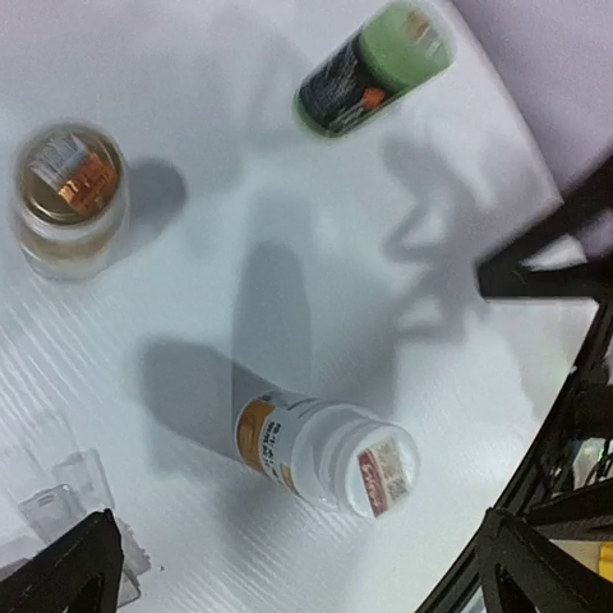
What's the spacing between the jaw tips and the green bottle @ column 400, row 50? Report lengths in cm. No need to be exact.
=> 23 centimetres
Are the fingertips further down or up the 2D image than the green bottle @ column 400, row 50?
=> down
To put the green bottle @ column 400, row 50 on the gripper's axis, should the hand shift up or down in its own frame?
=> up
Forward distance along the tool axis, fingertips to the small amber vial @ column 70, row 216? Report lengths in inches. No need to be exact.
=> 3 inches
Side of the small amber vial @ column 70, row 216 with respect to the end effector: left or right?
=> left
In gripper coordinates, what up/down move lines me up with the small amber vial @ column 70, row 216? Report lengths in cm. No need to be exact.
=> up by 6 centimetres
